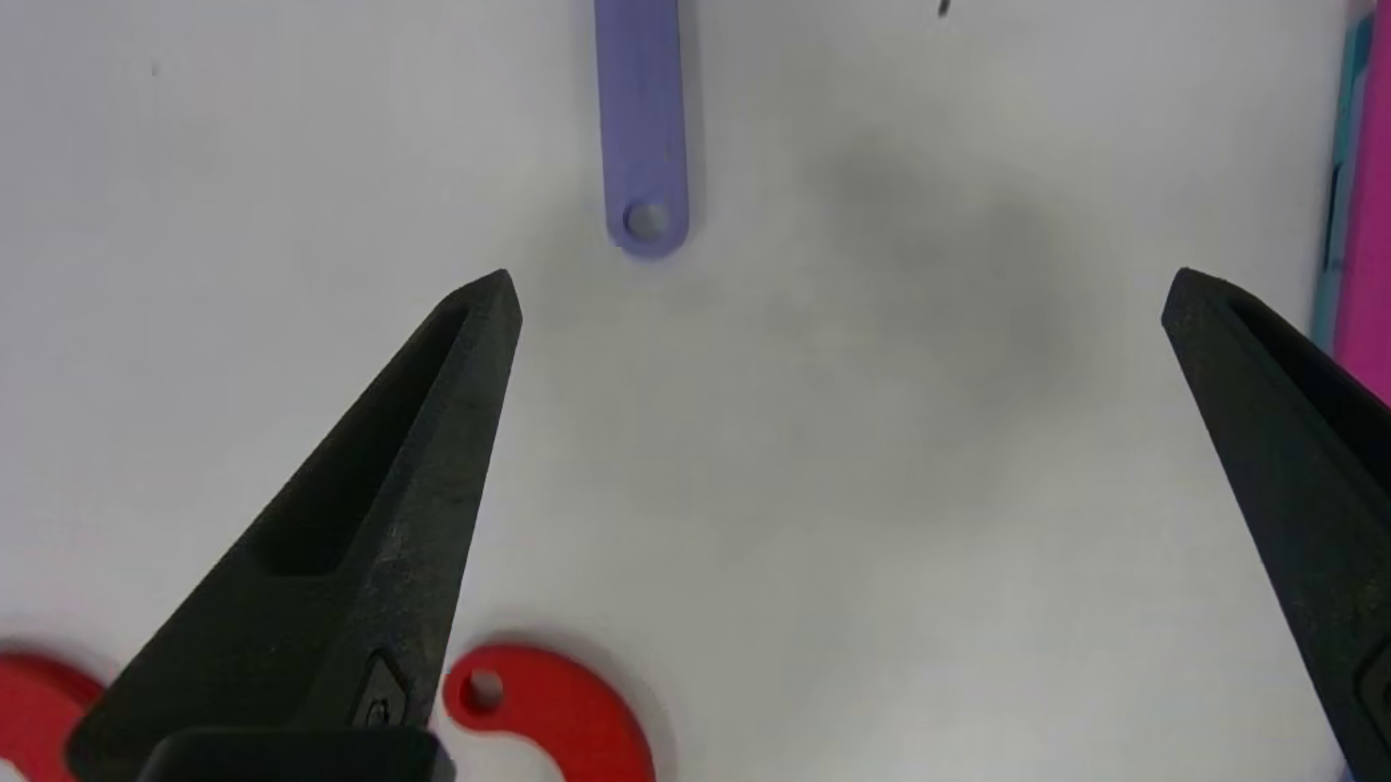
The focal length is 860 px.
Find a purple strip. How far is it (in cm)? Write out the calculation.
Location: (638, 63)
Edge pixels: (597, 65), (680, 60)
Span in the image = sqrt((680 - 597)^2 + (65 - 60)^2) = 83 px
Actual span: about 1.9 cm
Depth = focal length * actual span / span in the image = 860 * 1.9 / 83 = 19.7 cm
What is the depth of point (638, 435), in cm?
19.8
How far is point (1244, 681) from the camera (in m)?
0.194
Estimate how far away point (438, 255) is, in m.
0.200
